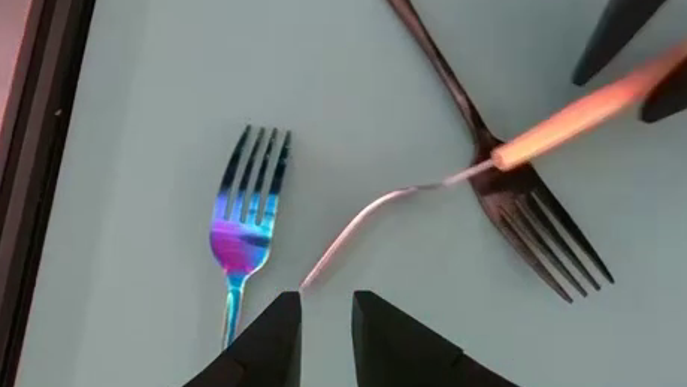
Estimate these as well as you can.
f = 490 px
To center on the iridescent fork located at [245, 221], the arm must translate left.
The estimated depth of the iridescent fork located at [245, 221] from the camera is 18.5 cm.
